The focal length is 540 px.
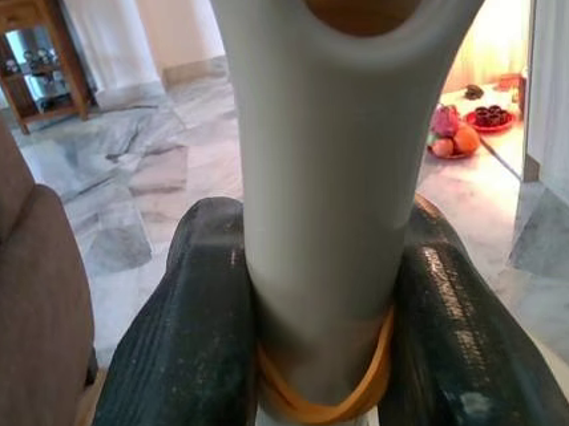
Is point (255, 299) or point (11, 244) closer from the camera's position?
point (255, 299)

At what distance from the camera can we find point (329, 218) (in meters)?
0.06

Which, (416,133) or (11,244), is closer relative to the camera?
(416,133)

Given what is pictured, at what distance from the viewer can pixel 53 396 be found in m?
0.86

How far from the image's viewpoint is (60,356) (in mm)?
898

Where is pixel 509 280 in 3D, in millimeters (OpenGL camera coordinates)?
(493, -147, -1203)

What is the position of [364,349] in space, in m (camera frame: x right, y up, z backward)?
(0.011, -0.018, -0.072)

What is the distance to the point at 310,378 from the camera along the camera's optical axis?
75 mm

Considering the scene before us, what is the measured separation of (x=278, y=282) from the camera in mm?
67

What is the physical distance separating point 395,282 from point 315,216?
1.8 centimetres

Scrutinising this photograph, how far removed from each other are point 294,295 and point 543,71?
1395 mm

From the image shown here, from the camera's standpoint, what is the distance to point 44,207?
945mm

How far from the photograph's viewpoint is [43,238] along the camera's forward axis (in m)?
0.90

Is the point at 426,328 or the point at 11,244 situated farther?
the point at 11,244

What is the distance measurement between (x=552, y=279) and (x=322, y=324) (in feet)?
4.14

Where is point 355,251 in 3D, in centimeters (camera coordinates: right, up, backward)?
(0.8, -0.4, -6.3)

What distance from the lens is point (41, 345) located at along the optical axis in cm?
84.2

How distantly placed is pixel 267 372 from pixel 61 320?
0.94 meters

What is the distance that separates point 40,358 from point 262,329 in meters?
0.87

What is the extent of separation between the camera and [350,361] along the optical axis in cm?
7.3
